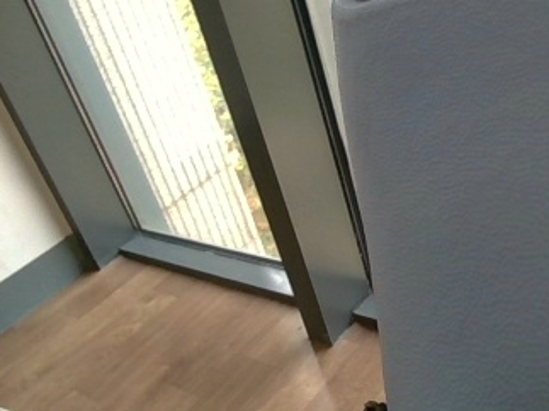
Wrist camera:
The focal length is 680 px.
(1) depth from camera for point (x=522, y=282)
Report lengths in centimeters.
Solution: Looks like 6.8 cm.
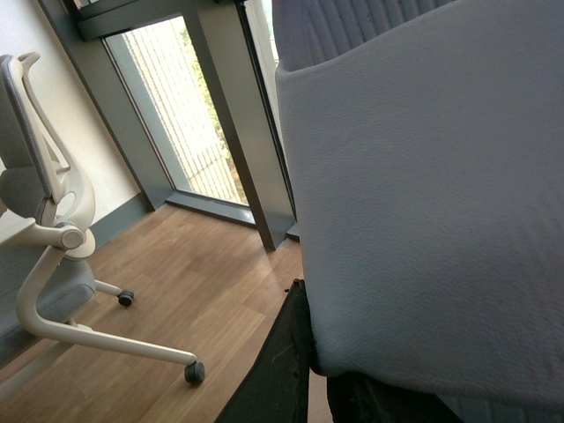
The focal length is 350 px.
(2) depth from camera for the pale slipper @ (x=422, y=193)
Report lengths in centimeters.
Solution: Looks like 6.8 cm.
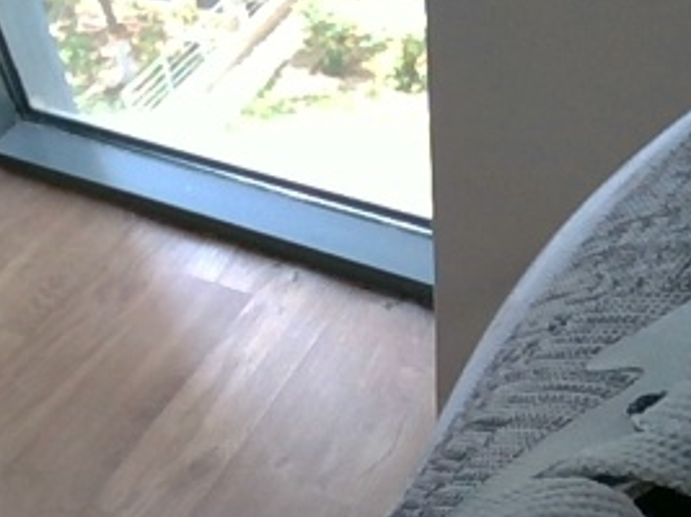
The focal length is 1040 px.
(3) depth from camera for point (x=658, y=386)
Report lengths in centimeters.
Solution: Looks like 10.3 cm.
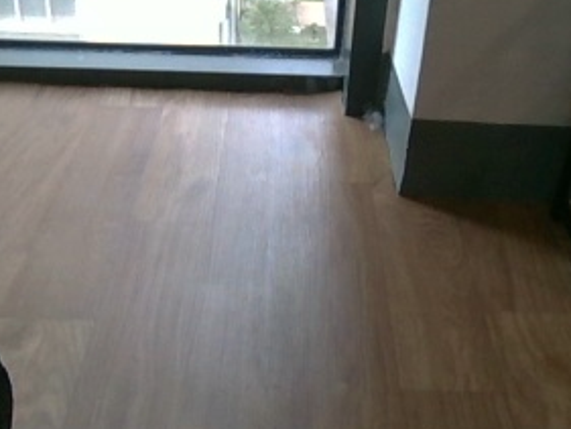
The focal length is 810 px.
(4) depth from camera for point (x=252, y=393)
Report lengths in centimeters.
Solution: Looks like 76.7 cm.
